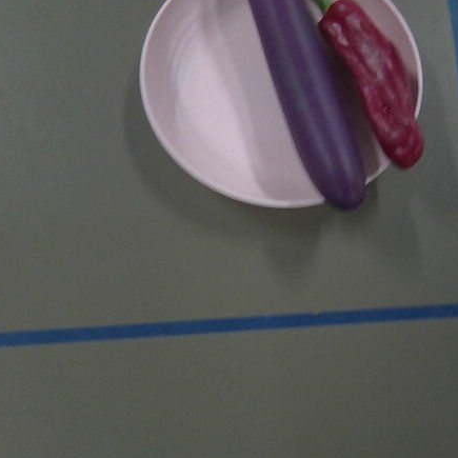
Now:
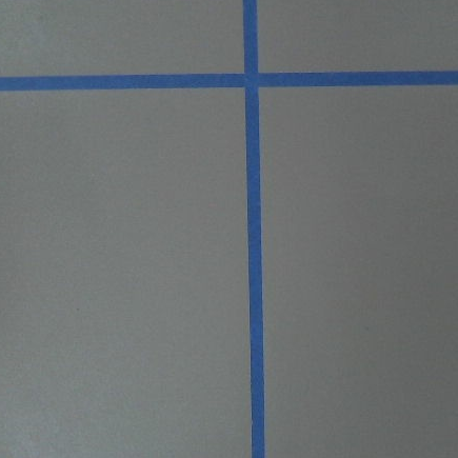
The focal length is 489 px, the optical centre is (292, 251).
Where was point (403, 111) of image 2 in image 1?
[90, 368]
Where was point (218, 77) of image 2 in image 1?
out of view
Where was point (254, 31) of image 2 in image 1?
out of view
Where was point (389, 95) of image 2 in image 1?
[74, 352]
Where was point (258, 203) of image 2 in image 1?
out of view
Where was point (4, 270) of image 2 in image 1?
out of view
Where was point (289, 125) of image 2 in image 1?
out of view
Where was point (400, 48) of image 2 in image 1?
[86, 303]
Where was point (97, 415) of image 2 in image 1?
out of view
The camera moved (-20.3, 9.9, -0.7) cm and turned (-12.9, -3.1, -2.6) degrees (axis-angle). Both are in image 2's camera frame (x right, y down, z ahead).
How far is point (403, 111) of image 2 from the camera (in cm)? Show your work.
Same point in image 1: (90, 368)
Lens distortion: small
Corrected for the turn = (90, 368) rotated by (12.9, 3.1, 2.6) degrees = (123, 246)
Shift in x = 123 − 403 = -280 px
Pixels from centre = 123 − 292 = -169 px
Depth = (focal length × move right − pixels from centre × move ahead) ÷ shift = (489 × (-20.3) − (-169) × (-0.7)) ÷ (-280) = (-9926.7 − 118.3) ÷ (-280) = -10045 ÷ (-280) = 35.9 cm
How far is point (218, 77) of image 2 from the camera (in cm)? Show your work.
Same point in image 1: out of view, so can't triangulate
Depth by eye ≈ 35.5 cm
